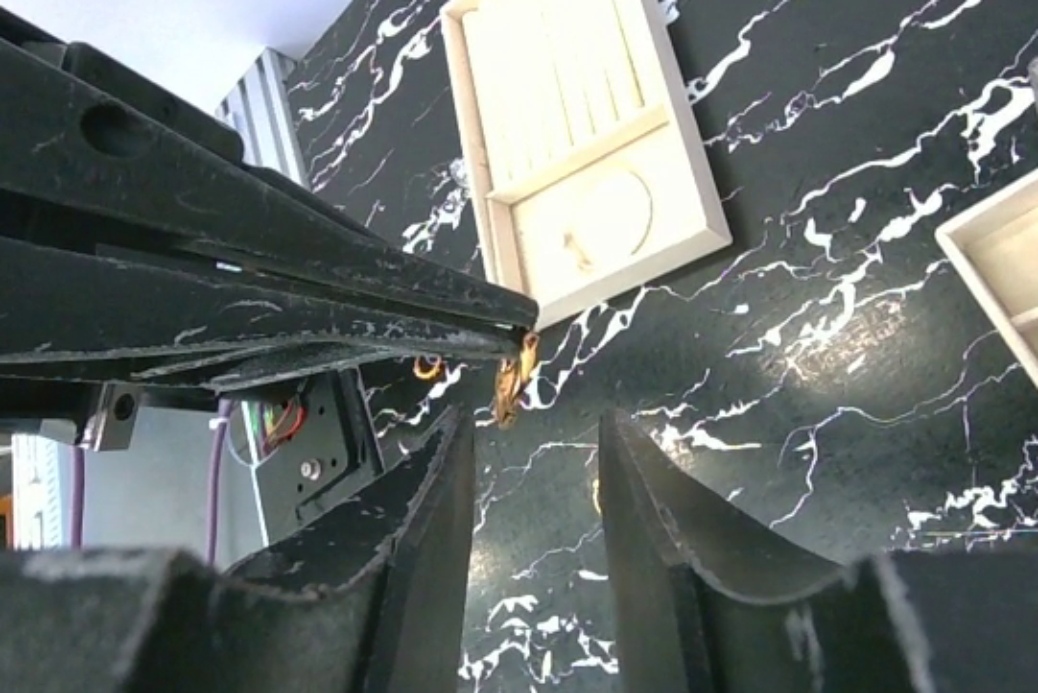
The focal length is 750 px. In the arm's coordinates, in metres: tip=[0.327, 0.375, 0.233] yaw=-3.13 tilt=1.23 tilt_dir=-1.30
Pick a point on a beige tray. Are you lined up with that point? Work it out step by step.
Beige tray: pixel (589, 175)
Going straight down, the gripper lands at: (843, 478)
Gap right in the picture ≈ -0.117 m
Gap up in the picture ≈ 0.173 m
Picture right, in the arm's axes = (cos(yaw), sin(yaw)) = (cos(-3.13), sin(-3.13)) = (-1.000, -0.012)
Picture up, in the arm's axes = (-sin(yaw), cos(yaw)) = (0.012, -1.000)
Move = gap right × picture right + gap up × picture up = -0.117 × (-1.000, -0.012) + 0.173 × (0.012, -1.000) = (0.119, -0.172) m
Goal = tip + move = (0.327, 0.375) + (0.119, -0.172) = (0.446, 0.203) m
Length of the move = √(0.119² + (-0.172)²) = 0.209 m
Lined up (within 0.02 m)? 0.209 ≥ 0.02, so no
